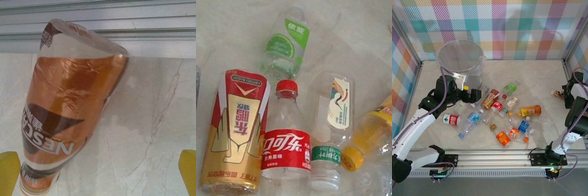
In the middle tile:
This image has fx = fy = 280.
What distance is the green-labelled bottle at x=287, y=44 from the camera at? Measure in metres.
0.405m

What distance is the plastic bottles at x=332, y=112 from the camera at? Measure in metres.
0.379m

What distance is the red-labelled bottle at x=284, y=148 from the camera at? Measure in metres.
0.329m

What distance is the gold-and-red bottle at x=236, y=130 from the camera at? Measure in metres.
0.311m

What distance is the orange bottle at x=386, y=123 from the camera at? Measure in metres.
0.406m

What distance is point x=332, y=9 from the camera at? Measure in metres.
0.570m

